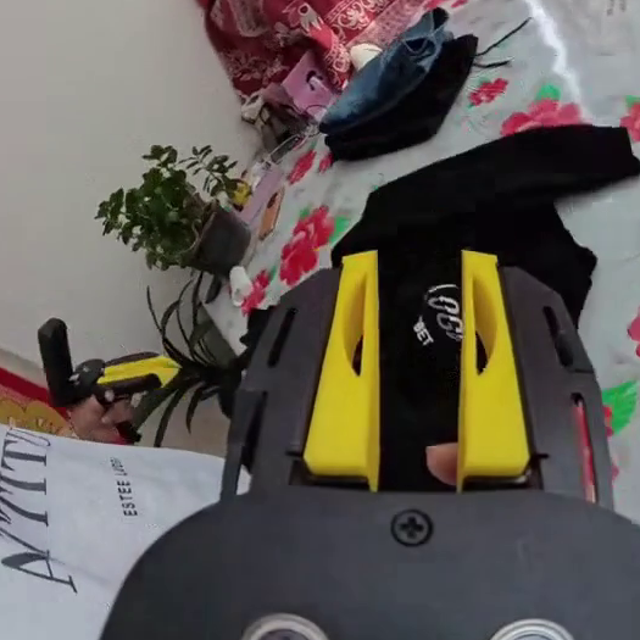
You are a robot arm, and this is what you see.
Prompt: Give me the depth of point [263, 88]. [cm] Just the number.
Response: 133.2

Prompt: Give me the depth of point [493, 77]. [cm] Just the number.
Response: 52.2

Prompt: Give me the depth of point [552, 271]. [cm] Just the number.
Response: 30.7

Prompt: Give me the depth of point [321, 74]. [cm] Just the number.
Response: 111.6

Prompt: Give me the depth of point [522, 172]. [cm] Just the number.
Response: 36.9

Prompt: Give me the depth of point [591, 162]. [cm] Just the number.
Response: 29.5

